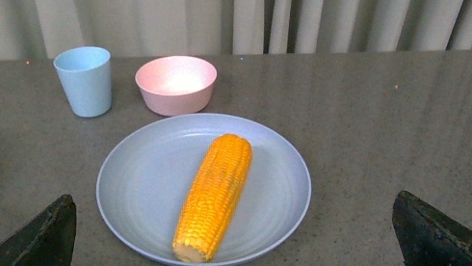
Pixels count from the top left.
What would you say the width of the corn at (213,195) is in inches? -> Close to 1.9 inches.
